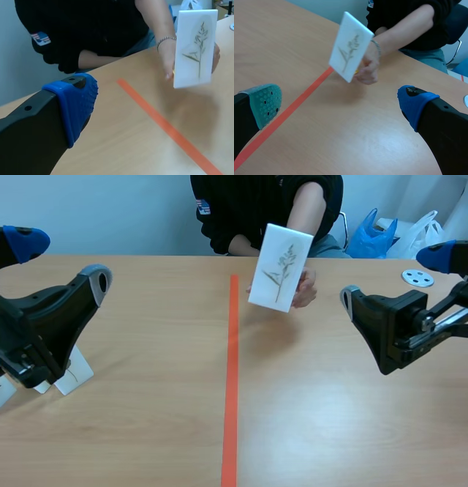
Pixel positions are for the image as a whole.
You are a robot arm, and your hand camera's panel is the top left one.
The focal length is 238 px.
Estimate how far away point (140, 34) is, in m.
0.952
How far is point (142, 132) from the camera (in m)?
0.463
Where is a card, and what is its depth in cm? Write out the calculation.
Position in the image: (194, 47)
Edge pixels: (193, 86), (197, 9)
Apparent size = sqrt((197 - 193)**2 + (86 - 9)**2) = 77 px
Actual size ~ 13.7 cm
Depth = focal length * actual size / apparent size = 238 * 13.7 / 77 = 42.3 cm
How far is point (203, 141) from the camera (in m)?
0.431
